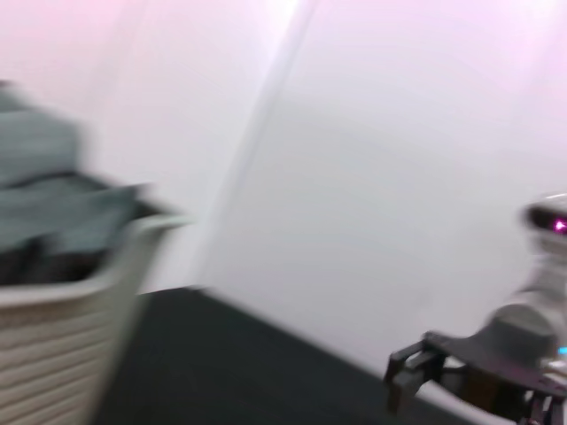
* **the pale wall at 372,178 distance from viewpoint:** 96 centimeters.
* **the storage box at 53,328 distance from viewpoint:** 25 centimeters.
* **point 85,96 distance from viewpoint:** 56 centimeters.
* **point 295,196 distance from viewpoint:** 100 centimeters.
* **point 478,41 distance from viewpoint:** 90 centimeters.
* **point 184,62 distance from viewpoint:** 69 centimeters.
